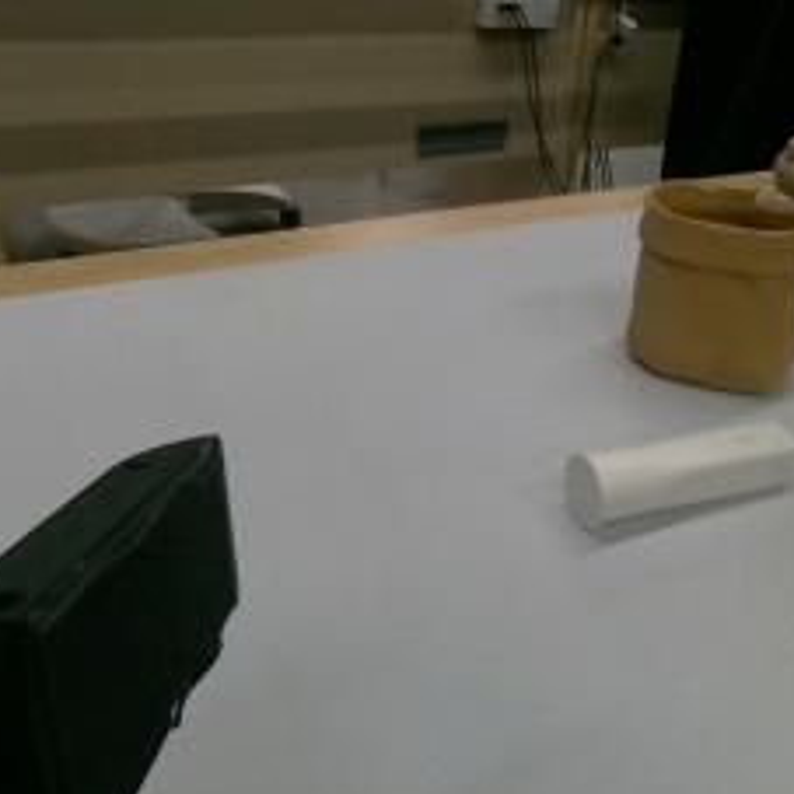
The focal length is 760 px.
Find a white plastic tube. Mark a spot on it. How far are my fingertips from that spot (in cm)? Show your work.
Where the fingertips would meet: pixel (555, 470), depth ≈ 11.4 cm
White plastic tube: pixel (704, 466), depth ≈ 27.1 cm
Forward = object depth − fingertip depth = 27.1 − 11.4 = 15.7 cm
Right of the fingertips ≈ 6.7 cm
Down from the fingertips ≈ 0.9 cm
Straight-line distance = √(forward² + right² + down²) = √(15.7² + 6.7² + 0.9²) = 17.1 cm
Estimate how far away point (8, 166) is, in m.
1.216
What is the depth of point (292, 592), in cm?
23.6
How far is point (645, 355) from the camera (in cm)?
35.4
